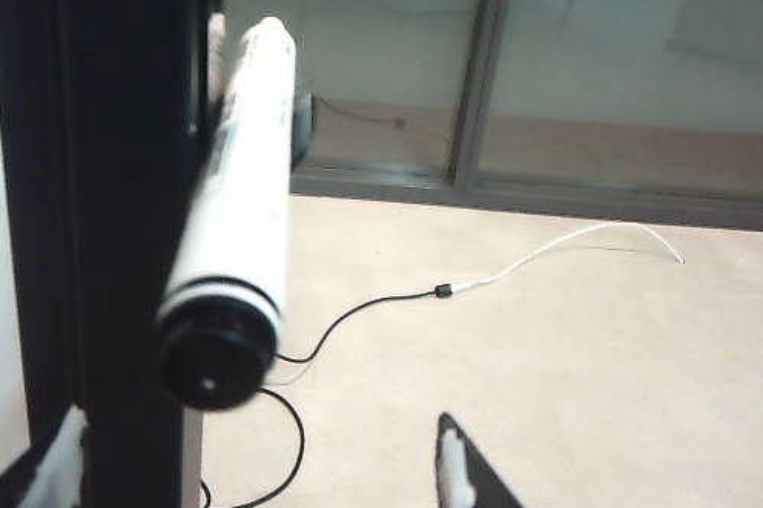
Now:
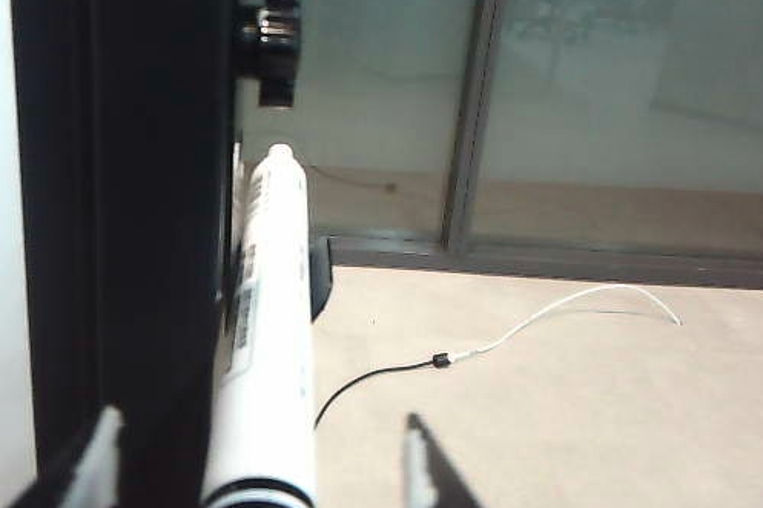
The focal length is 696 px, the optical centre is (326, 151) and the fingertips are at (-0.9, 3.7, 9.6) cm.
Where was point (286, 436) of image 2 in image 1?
[254, 246]
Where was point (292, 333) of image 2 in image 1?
[268, 168]
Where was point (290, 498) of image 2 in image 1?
[253, 296]
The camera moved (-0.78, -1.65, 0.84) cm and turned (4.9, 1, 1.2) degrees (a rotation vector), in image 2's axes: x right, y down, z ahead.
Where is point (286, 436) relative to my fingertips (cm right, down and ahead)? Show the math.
Match in image 1: (254, 246)
Lens distortion: small
With the camera's turn undone = (254, 246) rotated by (-4.9, -1, -1.2) degrees = (243, 309)
Shift in y = 309 - 436 = -127 px
Pixels from centre = 309 - 151 = 158 px
Depth = (focal length * move down - pixels from centre * move ahead) / shift = (696 * (-1.65) - 158 * 0.84) / (-127) = (-1148.4 - 132.72) / (-127) = -1281.12 / (-127) = 10.1 cm
Right of the camera = (x - centre x) * depth / focal length = (286 - 326) * 10.1 / 696 = -0.6 cm
Down from the camera = (y - centre y) * depth / focal length = (436 - 151) * 10.1 / 696 = 4.1 cm
From the fingertips = (right, down, depth) - fingertips = (-0.6, 4.1, 10.1) - (-0.9, 3.7, 9.6) = (0.3, 0.4, 0.5) cm
Would closing now pinch that exact spot? yes
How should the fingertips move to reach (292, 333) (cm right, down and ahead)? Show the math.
Match in image 1: (268, 168)
Lens distortion: small
With the camera's turn undone = (268, 168) rotated by (-4.9, -1, -1.2) degrees = (256, 229)
Shift in y = 229 - 333 = -104 px
Pixels from centre = 229 - 151 = 78 px
Depth = (focal length * move down - pixels from centre * move ahead) / shift = (696 * (-1.65) - 78 * 0.84) / (-104) = (-1148.4 - 65.52) / (-104) = -1213.92 / (-104) = 11.7 cm
Right of the camera = (x - centre x) * depth / focal length = (292 - 326) * 11.7 / 696 = -0.6 cm
Down from the camera = (y - centre y) * depth / focal length = (333 - 151) * 11.7 / 696 = 3.1 cm
From the fingertips = (right, down, depth) - fingertips = (-0.6, 3.1, 11.7) - (-0.9, 3.7, 9.6) = (0.3, -0.6, 2.1) cm
Would closing now pinch that exact spot? no
